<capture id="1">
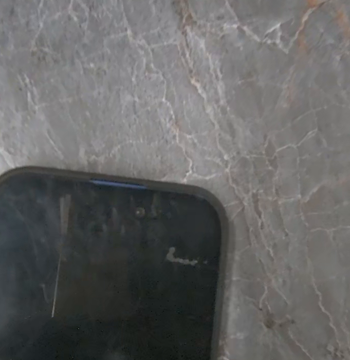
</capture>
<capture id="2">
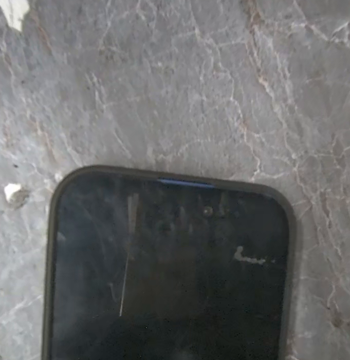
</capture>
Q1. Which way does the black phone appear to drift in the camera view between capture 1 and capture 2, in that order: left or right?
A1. right

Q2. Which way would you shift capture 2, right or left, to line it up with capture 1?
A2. left

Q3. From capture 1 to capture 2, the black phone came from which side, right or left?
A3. left

